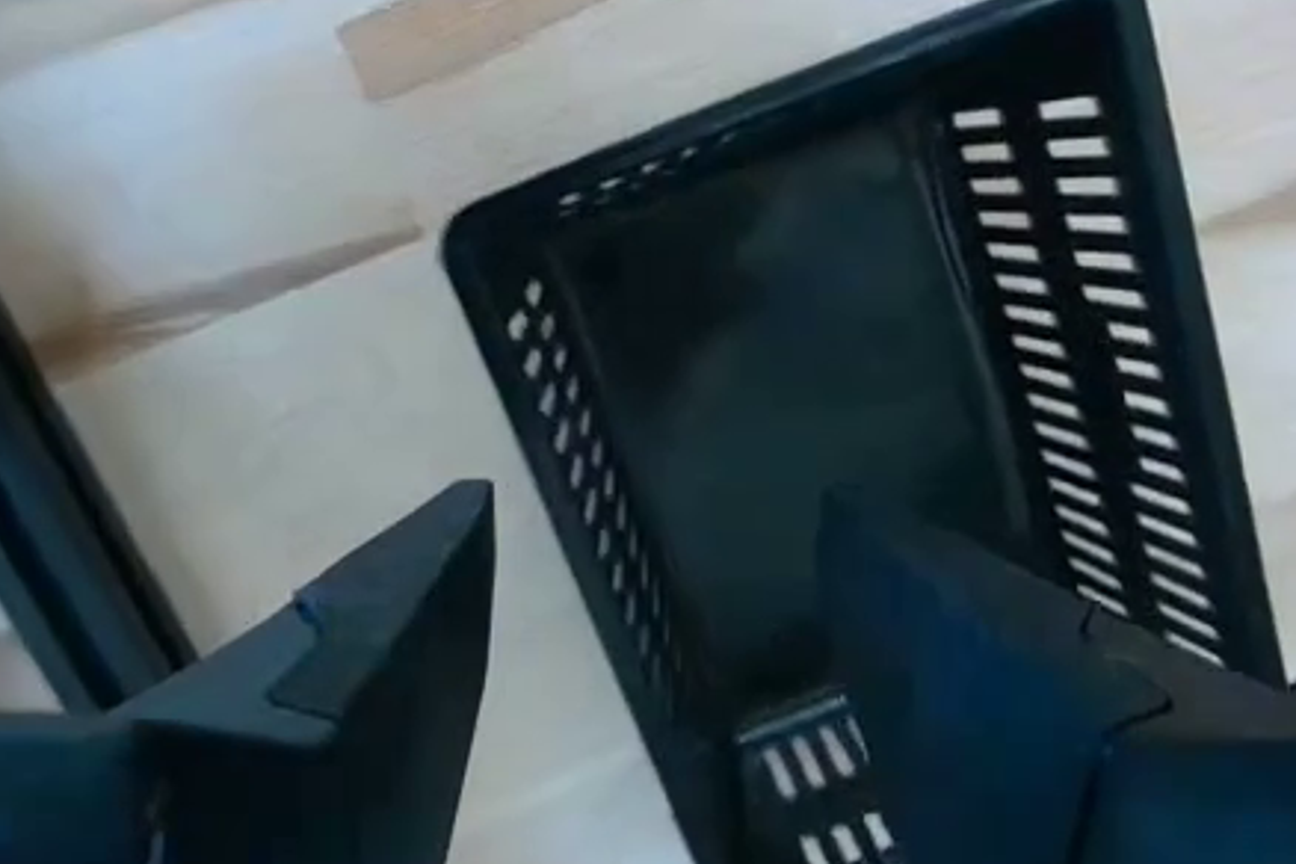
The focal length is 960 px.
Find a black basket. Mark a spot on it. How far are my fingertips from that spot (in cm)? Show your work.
Where the fingertips would meet: pixel (675, 528), depth ≈ 11.0 cm
Black basket: pixel (880, 383), depth ≈ 21.3 cm
Ahead = object depth - fingertip depth = 21.3 - 11.0 = 10.3 cm
Right of the fingertips ≈ 5.5 cm
Down from the fingertips ≈ -1.4 cm
Total distance = √(ahead² + right² + down²) = √(10.3² + 5.5² + (-1.4)²) = 11.8 cm
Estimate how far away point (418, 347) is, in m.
0.205
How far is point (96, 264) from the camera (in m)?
0.194
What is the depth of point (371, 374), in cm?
20.5
